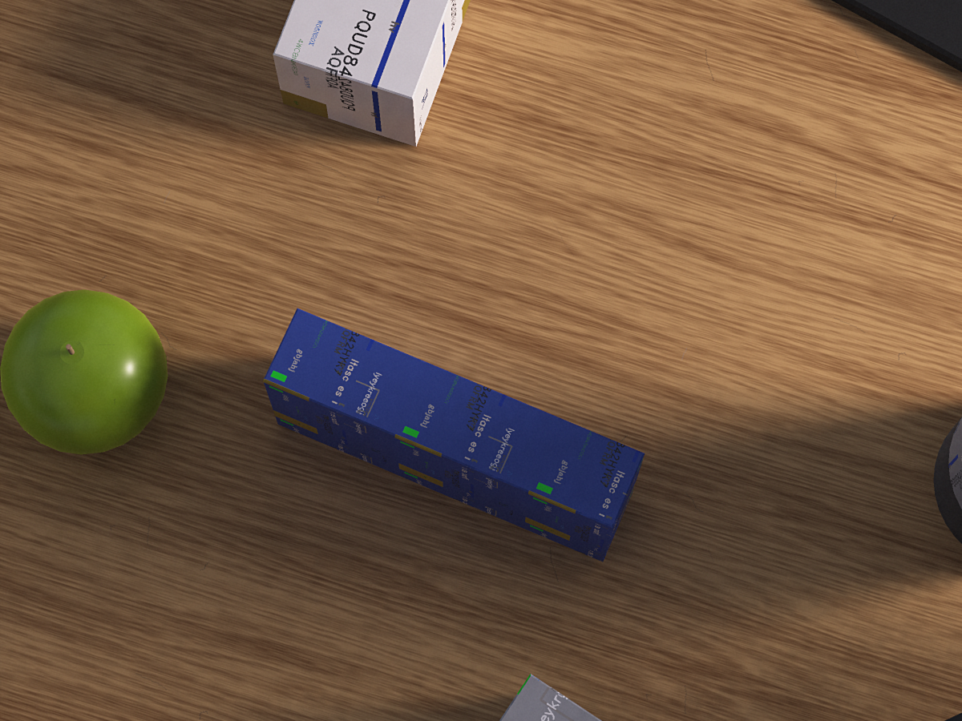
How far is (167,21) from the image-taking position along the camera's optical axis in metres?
1.268

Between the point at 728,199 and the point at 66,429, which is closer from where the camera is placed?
the point at 66,429

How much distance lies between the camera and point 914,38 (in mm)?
1256

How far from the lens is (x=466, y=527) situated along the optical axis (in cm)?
119.8

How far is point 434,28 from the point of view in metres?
1.193

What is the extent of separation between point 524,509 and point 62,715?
0.249 m

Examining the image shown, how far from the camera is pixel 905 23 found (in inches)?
49.46

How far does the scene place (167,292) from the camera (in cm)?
122.9

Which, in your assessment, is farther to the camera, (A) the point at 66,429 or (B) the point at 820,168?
(B) the point at 820,168

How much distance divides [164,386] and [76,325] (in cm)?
5.8

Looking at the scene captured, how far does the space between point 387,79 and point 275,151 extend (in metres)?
0.093

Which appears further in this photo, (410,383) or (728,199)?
(728,199)

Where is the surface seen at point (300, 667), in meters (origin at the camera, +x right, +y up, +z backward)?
(-0.089, -0.152, -1.180)

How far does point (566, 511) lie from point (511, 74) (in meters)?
0.266

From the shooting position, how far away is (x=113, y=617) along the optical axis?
3.891 feet

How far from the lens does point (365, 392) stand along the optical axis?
1123 mm

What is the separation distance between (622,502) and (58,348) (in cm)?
28.0

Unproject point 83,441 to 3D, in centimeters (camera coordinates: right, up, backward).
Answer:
(-19.2, -3.9, -115.8)

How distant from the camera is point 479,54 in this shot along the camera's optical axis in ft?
4.146

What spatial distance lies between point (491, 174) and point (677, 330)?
0.417 ft

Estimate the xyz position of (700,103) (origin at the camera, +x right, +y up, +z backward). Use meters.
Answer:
(0.115, 0.135, -1.257)
